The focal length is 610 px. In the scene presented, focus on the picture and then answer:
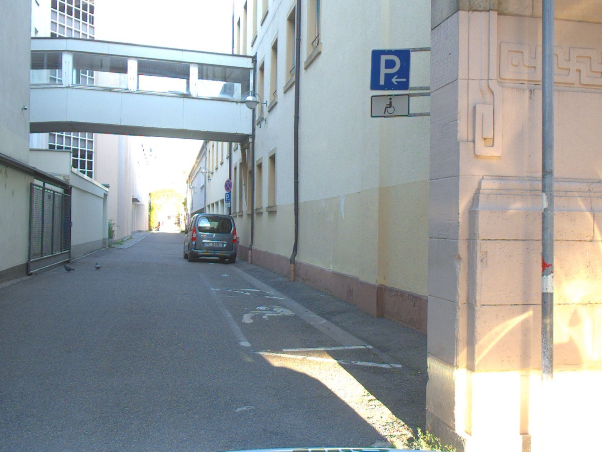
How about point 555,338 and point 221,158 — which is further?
point 221,158

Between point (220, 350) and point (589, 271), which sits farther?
point (220, 350)

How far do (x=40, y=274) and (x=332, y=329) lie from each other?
30.7ft

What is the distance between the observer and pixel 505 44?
3466 mm

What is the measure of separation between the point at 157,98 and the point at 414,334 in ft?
53.7

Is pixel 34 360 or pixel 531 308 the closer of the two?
pixel 531 308

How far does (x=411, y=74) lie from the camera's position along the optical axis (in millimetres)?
6268

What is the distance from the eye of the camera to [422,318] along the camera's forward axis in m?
7.10

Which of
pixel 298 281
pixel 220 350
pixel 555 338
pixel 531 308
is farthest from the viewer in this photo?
pixel 298 281

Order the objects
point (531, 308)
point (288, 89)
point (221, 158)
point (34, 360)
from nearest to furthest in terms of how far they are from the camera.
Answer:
point (531, 308)
point (34, 360)
point (288, 89)
point (221, 158)

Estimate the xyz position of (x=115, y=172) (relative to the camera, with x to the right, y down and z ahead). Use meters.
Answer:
(-11.43, -3.16, 37.61)

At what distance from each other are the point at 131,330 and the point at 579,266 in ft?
17.5

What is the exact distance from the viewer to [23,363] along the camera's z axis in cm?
549

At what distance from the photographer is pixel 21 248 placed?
12978 millimetres

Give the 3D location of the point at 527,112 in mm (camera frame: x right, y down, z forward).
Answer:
(1317, -625, 3510)

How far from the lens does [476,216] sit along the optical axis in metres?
3.45

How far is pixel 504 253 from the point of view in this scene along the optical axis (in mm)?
3351

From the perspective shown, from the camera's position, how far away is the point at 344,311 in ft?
30.1

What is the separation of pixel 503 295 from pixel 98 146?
37.0 m

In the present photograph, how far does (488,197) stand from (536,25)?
1041mm

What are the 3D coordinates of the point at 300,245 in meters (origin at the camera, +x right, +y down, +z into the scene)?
(-0.01, 0.43, 14.22)

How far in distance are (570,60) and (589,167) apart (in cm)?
62

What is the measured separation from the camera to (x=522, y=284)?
338 cm
